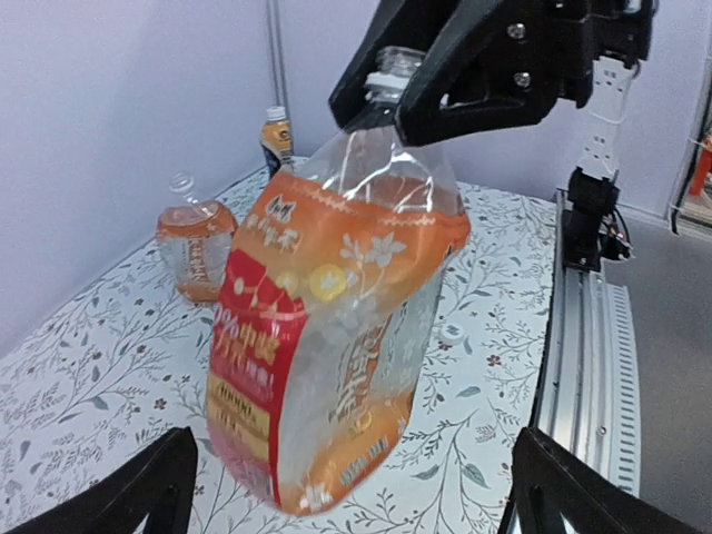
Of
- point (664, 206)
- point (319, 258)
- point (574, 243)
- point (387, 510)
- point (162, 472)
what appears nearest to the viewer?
point (162, 472)

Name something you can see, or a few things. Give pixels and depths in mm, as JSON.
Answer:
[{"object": "shiny orange label", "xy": [261, 356], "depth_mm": 106}, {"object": "bottle", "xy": [367, 334], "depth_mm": 121}]

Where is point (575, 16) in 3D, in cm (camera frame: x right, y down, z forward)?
(8.6, -9.5, 10.8)

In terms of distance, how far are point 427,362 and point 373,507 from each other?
0.599ft

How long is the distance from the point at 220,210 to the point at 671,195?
909mm

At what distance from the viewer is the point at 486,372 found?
0.406 m

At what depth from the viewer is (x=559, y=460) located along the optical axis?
70 mm

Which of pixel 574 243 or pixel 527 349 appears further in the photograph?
pixel 574 243

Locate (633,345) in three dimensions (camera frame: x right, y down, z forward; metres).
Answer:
(0.380, 0.112, 0.408)

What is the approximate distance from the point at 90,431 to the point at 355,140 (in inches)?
17.77

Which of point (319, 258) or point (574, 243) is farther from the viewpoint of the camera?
point (574, 243)

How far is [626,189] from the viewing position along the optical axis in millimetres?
691

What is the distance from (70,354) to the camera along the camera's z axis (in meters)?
0.439

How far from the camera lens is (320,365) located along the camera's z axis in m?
0.113

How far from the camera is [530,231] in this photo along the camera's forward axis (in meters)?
0.642

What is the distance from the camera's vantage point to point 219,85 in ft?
2.514

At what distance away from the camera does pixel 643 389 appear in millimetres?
351

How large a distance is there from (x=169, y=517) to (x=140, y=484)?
21 millimetres
